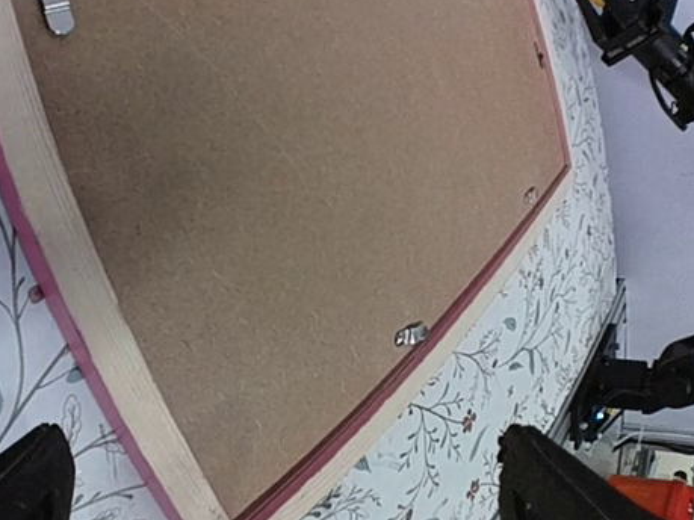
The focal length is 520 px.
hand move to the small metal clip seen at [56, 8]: 6.4 centimetres to the left, 8.1 centimetres up, 7.6 centimetres forward.
